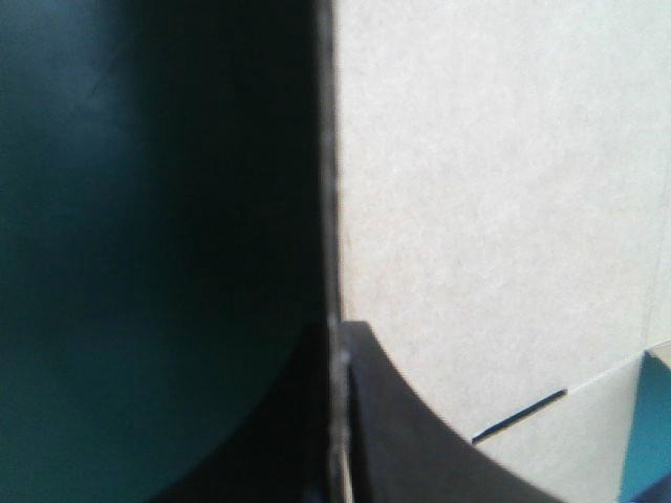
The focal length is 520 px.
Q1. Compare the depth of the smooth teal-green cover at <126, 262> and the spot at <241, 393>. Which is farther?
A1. The spot at <241, 393>

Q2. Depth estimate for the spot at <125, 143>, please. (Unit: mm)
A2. ~131 mm

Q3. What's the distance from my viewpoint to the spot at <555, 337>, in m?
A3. ~0.237 m

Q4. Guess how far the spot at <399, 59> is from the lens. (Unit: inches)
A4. ~6.3 in

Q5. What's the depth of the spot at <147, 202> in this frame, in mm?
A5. ~137 mm

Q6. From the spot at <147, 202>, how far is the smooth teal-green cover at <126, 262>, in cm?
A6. ~1.7 cm

